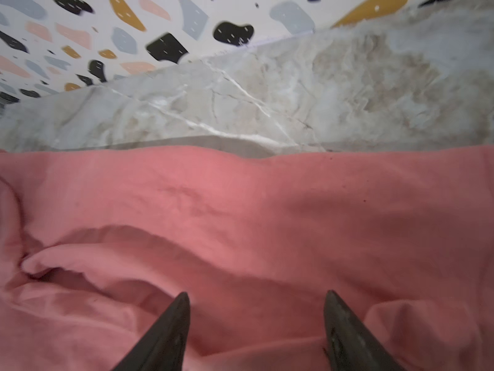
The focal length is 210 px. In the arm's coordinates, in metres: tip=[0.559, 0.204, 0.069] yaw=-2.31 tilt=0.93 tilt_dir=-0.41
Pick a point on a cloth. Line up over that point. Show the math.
Cloth: at (427, 233)
Spot straight below the gripper: (281, 295)
Gap right in the image ≈ 0.081 m
Gap up in the image ≈ 0.030 m
Image right, in the arm's axes = (cos(yaw), sin(yaw)) = (cos(-2.31), sin(-2.31)) = (-0.674, -0.739)
Image up, in the arm's axes = (-sin(yaw), cos(yaw)) = (0.739, -0.674)
Move = gap right * image right + gap up * image up = 0.081 * (-0.674, -0.739) + 0.030 * (0.739, -0.674) = (-0.032, -0.080) m
Target = tip + move = (0.559, 0.204) + (-0.032, -0.080) = (0.527, 0.124) m
Length of the move = sqrt((-0.032)^2 + (-0.080)^2) = 0.086 m
Lined up before the move (within 0.02 m)? 0.086 >= 0.02, so no
